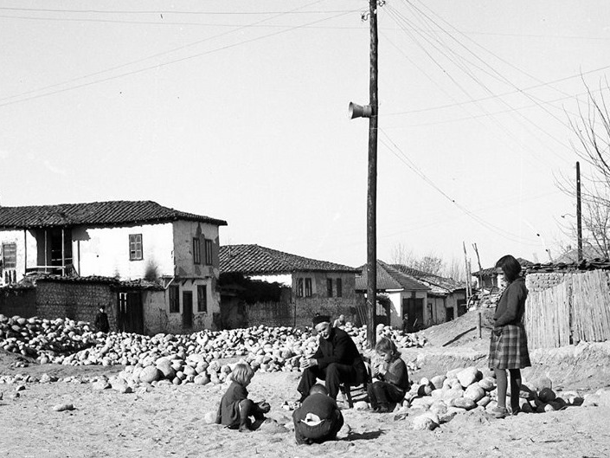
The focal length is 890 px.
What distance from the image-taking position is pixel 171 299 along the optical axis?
41.3 m

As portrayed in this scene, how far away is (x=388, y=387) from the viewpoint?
1139 cm

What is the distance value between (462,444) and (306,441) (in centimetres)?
163

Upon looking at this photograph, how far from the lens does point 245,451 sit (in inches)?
367

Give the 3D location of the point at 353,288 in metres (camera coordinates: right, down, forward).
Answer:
(3.01, 3.71, 55.34)

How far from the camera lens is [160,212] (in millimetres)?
42684

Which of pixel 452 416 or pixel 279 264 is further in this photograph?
pixel 279 264

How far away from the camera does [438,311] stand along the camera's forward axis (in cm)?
6529

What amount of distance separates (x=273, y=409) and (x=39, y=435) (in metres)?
3.26

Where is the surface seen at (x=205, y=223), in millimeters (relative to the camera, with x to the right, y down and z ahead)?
(-5027, -262, 44891)

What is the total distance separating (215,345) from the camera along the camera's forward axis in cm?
2671

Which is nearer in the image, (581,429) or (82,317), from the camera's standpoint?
(581,429)

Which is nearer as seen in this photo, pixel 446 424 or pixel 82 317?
pixel 446 424

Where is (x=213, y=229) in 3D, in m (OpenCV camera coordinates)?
(-4.72, 0.05, 45.74)

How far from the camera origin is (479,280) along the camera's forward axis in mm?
58176

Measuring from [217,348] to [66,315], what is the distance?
31.3ft

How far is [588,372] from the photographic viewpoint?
1381cm

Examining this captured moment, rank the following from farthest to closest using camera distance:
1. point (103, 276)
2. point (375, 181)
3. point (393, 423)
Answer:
point (103, 276) > point (375, 181) > point (393, 423)

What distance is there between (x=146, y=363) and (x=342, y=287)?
1375 inches

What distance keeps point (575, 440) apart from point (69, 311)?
90.1 ft

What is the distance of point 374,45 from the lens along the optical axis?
2110 centimetres

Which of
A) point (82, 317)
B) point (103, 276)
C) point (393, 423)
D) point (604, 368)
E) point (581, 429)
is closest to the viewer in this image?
point (581, 429)

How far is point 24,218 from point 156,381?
3007cm
